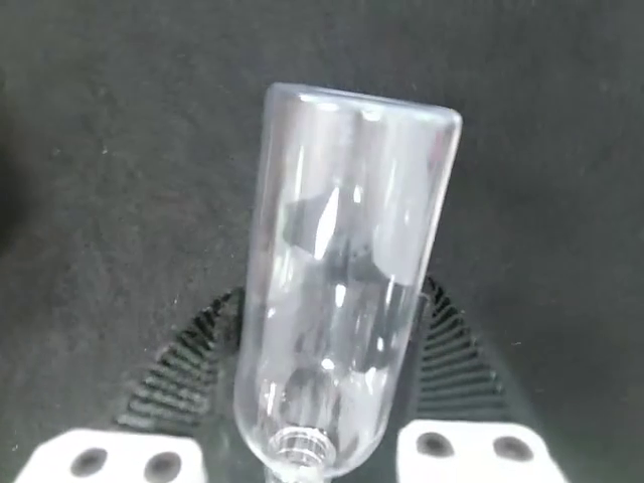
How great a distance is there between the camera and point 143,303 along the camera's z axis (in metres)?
0.179

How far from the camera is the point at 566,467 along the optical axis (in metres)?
0.187

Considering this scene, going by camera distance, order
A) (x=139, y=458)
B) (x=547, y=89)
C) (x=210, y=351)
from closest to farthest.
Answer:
1. (x=139, y=458)
2. (x=210, y=351)
3. (x=547, y=89)

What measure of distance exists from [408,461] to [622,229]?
148 millimetres

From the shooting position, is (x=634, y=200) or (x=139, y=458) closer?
(x=139, y=458)

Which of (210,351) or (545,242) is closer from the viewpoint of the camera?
(210,351)

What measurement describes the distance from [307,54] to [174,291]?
102mm

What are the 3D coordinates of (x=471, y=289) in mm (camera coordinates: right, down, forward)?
(60, 20, 178)

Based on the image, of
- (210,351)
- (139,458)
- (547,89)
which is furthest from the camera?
(547,89)

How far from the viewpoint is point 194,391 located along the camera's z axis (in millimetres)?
91

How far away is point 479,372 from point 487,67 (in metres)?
0.117

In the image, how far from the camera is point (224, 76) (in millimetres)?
167

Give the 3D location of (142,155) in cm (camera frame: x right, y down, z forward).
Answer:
(-6.4, -3.0, 17.1)

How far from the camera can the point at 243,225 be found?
17.4 cm

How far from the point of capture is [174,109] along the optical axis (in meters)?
0.168

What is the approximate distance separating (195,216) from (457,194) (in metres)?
0.099

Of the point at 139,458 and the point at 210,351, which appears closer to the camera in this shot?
the point at 139,458

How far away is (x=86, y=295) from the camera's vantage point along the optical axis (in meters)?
0.178

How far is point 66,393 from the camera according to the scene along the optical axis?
18.4cm

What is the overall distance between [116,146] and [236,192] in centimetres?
4.7

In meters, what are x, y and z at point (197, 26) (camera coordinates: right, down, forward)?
(-0.042, -0.075, 0.164)

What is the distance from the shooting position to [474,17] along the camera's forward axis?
0.163 metres

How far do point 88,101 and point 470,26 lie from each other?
141mm
